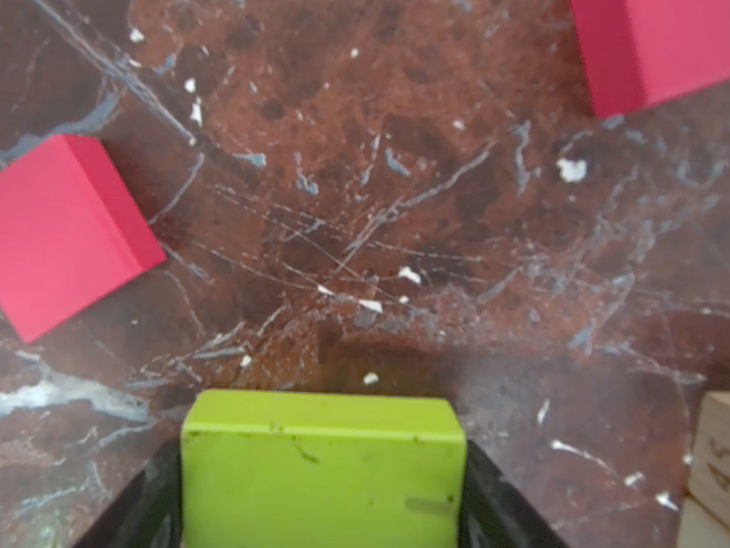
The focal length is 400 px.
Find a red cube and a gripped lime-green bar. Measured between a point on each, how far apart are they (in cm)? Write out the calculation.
Red cube: pixel (53, 232), depth ≈ 8.0 cm
Gripped lime-green bar: pixel (326, 479), depth ≈ 8.1 cm
Offset across the image ≈ 7.3 cm
Depth offset = 8.1 − 8.0 = 0.1 cm
Total distance = √(offset across the image² + depth offset²) = √(7.3² + 0.1²) = 7.3 cm
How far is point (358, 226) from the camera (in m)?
0.093
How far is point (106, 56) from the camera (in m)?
0.090
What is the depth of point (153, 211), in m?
0.094
